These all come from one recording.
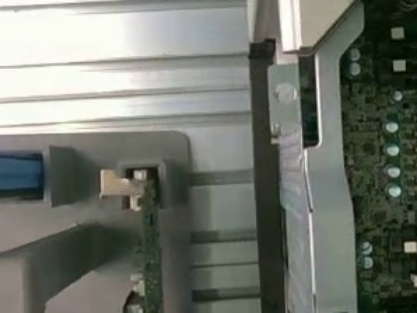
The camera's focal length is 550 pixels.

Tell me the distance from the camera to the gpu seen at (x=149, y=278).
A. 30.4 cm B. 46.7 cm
A. 30.4 cm
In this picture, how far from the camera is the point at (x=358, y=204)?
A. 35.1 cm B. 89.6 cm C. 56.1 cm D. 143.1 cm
A. 35.1 cm
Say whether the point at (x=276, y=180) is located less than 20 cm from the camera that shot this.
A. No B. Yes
A. No
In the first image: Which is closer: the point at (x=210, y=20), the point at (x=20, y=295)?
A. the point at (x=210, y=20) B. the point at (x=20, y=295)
B. the point at (x=20, y=295)
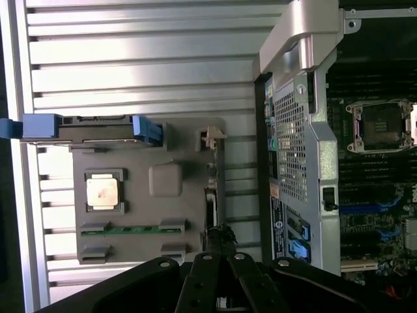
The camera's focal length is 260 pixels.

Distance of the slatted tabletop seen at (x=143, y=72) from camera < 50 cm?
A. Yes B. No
A. Yes
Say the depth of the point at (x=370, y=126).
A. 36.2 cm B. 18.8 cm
A. 36.2 cm
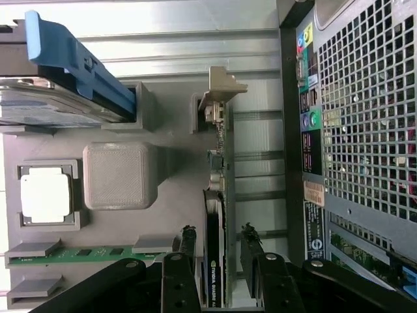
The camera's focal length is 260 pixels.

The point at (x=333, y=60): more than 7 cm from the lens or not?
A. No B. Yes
B. Yes
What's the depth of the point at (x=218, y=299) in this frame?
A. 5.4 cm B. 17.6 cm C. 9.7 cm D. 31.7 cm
B. 17.6 cm
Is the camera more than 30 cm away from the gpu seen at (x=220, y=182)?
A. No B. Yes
A. No
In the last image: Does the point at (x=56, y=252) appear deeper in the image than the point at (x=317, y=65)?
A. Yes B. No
A. Yes
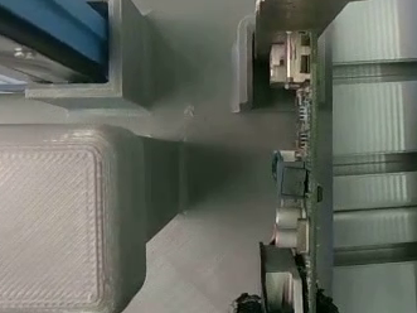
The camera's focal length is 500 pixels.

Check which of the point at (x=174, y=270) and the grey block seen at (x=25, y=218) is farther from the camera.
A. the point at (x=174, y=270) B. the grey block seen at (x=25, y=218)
A. the point at (x=174, y=270)
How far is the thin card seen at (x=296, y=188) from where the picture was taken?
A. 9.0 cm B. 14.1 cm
B. 14.1 cm
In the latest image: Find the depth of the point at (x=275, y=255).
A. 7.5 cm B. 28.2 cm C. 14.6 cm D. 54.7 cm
C. 14.6 cm
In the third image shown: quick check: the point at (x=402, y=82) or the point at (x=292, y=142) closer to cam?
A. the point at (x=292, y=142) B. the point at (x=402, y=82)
B. the point at (x=402, y=82)
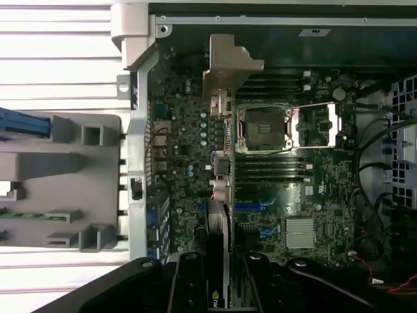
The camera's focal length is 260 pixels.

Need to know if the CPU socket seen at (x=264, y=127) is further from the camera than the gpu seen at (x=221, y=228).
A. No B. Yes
B. Yes
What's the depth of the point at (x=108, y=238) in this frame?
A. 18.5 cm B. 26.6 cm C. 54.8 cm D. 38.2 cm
D. 38.2 cm
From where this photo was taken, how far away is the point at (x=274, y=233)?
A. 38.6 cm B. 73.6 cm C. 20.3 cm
A. 38.6 cm
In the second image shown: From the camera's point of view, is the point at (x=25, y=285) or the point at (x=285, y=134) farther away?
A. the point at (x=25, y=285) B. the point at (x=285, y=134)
A. the point at (x=25, y=285)
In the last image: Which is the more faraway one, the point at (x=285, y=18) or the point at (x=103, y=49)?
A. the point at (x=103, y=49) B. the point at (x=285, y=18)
A. the point at (x=103, y=49)
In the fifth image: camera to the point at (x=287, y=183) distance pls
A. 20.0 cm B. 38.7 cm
B. 38.7 cm
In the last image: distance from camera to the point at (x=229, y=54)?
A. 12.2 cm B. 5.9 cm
A. 12.2 cm
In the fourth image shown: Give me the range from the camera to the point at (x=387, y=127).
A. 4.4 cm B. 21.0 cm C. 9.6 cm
B. 21.0 cm
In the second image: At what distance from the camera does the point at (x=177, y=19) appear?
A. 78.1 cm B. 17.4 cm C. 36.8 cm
C. 36.8 cm
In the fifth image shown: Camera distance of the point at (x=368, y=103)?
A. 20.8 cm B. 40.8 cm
B. 40.8 cm
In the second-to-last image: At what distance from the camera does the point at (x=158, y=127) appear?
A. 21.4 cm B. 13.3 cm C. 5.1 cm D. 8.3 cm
A. 21.4 cm
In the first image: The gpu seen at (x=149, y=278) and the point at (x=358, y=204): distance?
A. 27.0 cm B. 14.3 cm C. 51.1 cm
B. 14.3 cm
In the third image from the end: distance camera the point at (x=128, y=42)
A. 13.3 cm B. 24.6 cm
B. 24.6 cm
